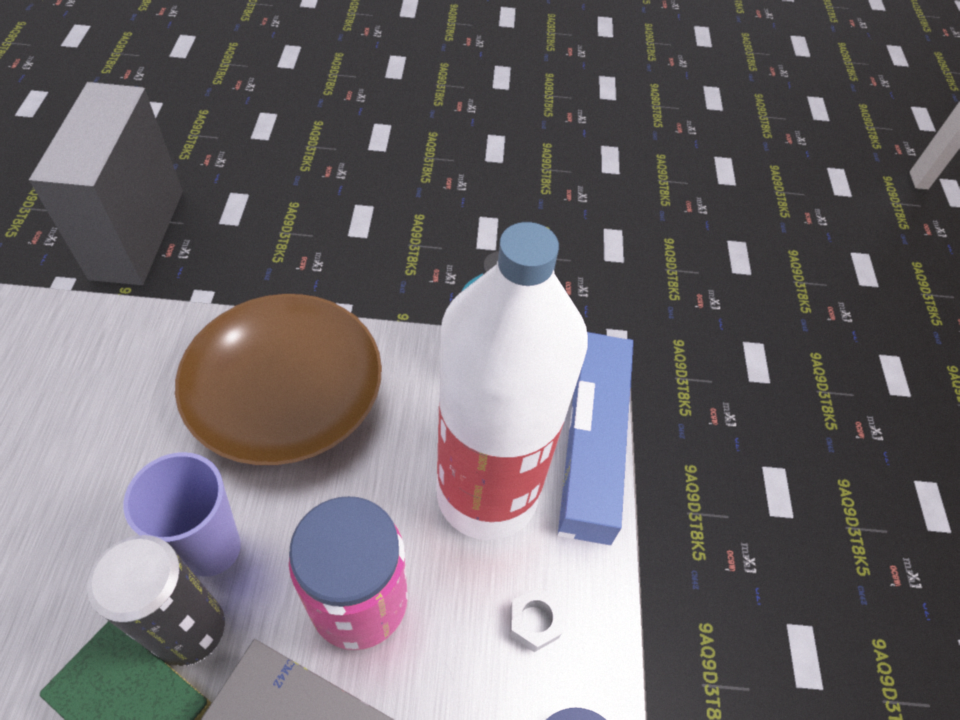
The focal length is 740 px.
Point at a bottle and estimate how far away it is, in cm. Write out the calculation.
Pixel: (505, 386)
Edges: (440, 379), (575, 383)
Apparent span = √((575 - 440)² + (383 - 379)²) = 135 px
Physical span ≈ 8.2 cm
Distance from the camera = focal length · physical span / apparent span = 740 · 8.2 / 135 = 44.9 cm
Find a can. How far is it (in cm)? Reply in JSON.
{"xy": [156, 600], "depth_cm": 44.0}
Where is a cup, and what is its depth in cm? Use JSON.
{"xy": [181, 507], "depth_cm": 56.6}
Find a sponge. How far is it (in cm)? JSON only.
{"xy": [121, 684], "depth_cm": 51.2}
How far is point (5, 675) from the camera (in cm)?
53.3
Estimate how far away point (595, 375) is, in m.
0.658
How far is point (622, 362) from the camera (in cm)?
66.8
